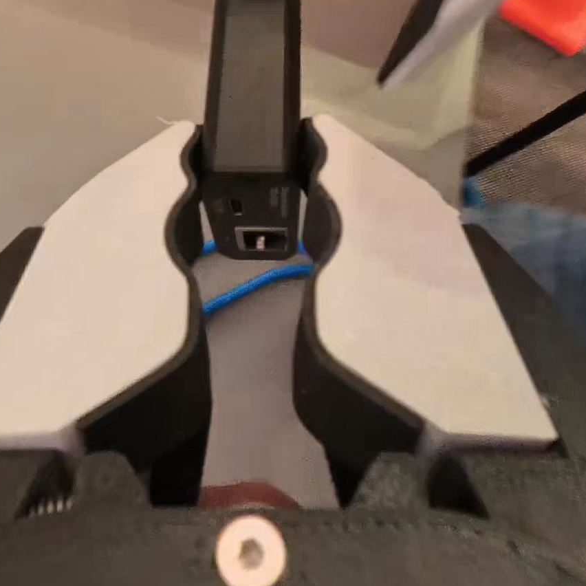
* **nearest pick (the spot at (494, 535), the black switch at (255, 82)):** spot at (494, 535)
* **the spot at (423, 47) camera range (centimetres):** 13
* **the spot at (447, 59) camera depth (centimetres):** 35
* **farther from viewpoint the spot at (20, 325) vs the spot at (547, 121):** spot at (547, 121)
